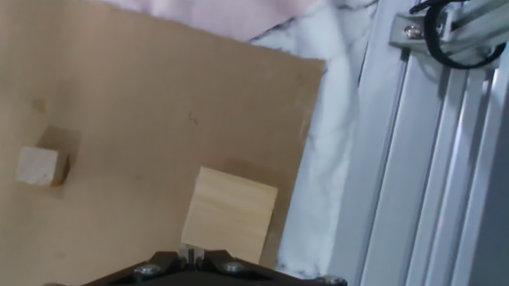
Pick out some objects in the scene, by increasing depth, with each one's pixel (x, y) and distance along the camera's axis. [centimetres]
- light wooden square block: [231, 213], 33.6 cm
- small wooden cube: [37, 166], 36.4 cm

